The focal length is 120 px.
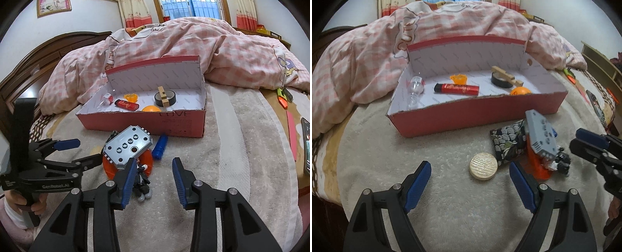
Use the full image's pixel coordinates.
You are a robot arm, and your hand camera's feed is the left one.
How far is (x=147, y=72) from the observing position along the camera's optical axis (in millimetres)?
291

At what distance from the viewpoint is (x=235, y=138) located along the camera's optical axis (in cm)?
15.9

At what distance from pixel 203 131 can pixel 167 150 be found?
6.2 centimetres

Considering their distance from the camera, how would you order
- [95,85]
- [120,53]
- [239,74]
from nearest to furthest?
[239,74] < [120,53] < [95,85]

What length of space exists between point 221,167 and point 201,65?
23.8 centimetres

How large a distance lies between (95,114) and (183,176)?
0.199m

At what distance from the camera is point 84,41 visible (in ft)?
3.420

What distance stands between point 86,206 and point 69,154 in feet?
0.731

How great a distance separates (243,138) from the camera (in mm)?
152

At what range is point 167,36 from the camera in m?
0.261

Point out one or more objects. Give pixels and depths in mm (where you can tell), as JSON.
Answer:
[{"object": "wooden headboard", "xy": [29, 64]}, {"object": "phone", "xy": [306, 147]}, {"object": "orange-and-green toy", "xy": [284, 97]}, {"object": "grey holed plate", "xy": [129, 145], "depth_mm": 154}, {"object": "red cardboard box", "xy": [139, 124]}, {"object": "orange stand", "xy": [110, 169], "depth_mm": 148}]

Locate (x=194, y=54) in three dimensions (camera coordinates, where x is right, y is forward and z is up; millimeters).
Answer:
(99, 246, 193)

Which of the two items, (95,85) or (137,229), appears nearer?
(137,229)

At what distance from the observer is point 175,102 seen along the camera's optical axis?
25.7 cm

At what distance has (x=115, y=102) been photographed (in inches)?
11.84

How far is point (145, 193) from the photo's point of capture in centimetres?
13.0

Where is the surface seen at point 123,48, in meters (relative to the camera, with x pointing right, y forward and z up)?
(-0.101, 0.301, 0.257)

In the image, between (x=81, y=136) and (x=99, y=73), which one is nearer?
(x=81, y=136)
